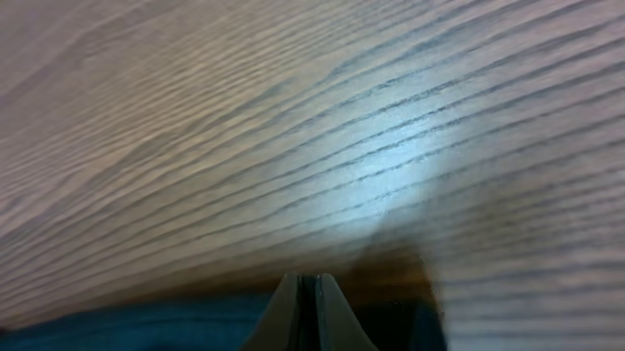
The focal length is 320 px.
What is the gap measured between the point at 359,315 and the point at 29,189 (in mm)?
296

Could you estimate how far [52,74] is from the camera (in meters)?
0.261

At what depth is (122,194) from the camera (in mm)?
232

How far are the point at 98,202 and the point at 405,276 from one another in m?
0.228

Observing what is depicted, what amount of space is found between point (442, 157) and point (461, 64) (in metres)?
0.045

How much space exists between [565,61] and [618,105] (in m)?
0.027

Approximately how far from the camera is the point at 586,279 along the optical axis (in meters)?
0.134

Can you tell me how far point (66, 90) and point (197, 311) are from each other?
20.7cm

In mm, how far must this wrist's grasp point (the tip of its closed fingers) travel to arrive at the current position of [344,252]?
80

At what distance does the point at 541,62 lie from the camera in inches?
5.49

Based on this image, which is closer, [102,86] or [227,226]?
[227,226]

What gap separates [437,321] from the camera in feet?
0.507

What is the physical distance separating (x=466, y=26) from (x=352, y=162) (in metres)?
0.085

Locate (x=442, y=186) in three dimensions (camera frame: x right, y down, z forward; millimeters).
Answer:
(65, 6, 154)

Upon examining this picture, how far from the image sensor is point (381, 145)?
165 mm

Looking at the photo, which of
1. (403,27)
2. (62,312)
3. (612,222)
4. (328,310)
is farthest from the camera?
(62,312)

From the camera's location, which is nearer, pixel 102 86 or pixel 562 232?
pixel 562 232

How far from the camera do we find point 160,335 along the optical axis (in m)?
0.215

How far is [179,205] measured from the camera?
213 mm

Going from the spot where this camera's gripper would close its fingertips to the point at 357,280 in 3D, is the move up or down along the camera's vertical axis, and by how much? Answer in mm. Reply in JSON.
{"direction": "down", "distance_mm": 22}

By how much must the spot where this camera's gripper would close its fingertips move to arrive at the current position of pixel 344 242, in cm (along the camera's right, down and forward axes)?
(1.9, 0.2, 7.7)

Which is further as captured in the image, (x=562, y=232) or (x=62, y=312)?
(x=62, y=312)

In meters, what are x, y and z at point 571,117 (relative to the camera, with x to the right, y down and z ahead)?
(0.113, -0.025, 0.136)

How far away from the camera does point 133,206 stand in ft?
0.748

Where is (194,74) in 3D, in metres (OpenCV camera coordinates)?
(-0.075, -0.066, 0.207)

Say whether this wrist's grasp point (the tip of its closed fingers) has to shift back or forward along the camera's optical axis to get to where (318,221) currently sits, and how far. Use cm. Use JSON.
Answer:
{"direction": "forward", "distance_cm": 8.2}

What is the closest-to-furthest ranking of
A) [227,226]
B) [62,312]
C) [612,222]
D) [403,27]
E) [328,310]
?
1. [328,310]
2. [612,222]
3. [403,27]
4. [227,226]
5. [62,312]
